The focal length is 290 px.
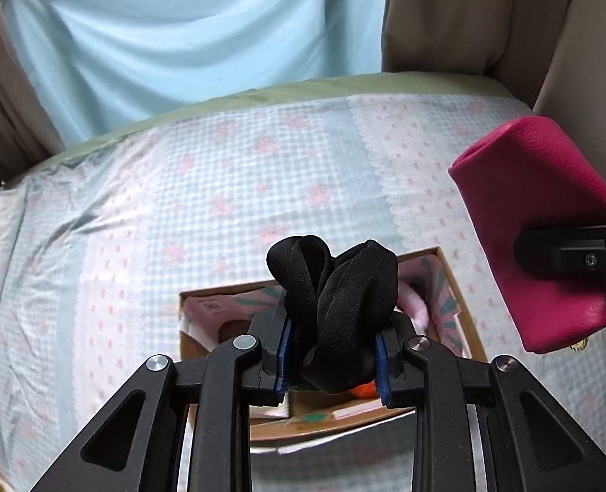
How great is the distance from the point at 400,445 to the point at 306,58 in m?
1.035

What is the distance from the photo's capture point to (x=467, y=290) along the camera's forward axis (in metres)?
0.389

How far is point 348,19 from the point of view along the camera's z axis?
0.708m

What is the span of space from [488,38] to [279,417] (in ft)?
3.201

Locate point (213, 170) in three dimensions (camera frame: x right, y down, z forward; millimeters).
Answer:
(-180, -146, 551)

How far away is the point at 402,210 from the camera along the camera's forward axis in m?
0.467

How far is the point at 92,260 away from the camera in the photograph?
47.8 cm

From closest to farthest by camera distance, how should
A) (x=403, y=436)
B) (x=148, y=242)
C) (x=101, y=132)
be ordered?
1. (x=403, y=436)
2. (x=148, y=242)
3. (x=101, y=132)

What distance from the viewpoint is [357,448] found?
1.002 feet

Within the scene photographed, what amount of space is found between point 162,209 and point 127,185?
144 mm

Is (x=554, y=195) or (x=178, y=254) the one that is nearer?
(x=554, y=195)

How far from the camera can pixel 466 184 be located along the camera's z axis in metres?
0.099

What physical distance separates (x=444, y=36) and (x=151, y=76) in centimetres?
92.4

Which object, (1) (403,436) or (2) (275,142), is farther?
(2) (275,142)

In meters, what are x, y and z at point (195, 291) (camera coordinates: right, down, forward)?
(-0.126, 0.055, 0.324)

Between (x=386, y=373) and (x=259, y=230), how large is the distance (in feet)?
1.359

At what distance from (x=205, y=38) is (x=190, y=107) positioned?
269 mm

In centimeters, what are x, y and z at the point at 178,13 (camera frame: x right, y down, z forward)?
(-39.7, -66.7, 60.5)

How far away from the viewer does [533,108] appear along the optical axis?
27.39 inches

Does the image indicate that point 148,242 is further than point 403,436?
Yes

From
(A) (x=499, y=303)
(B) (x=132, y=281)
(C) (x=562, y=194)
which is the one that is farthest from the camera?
(B) (x=132, y=281)

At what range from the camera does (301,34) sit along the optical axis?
74.6cm

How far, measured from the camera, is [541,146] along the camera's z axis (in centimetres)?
6.9
